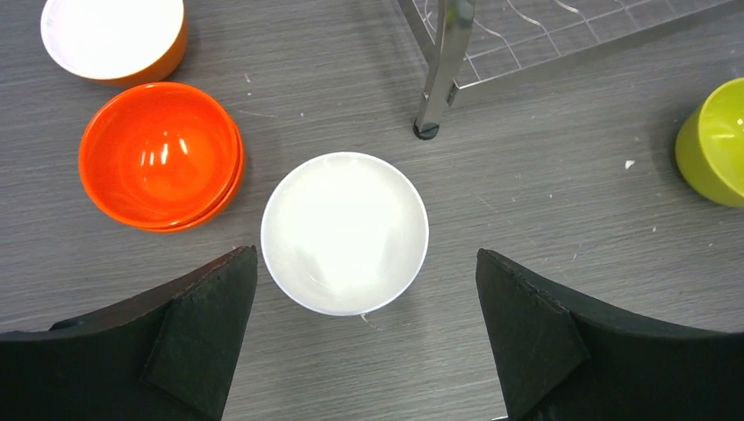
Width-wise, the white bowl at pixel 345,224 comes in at 11.6 cm.
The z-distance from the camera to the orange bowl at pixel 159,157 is 29.8 cm.
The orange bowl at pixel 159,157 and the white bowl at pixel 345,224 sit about 15.6 cm from each other.
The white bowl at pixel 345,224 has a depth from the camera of 30.7 cm.
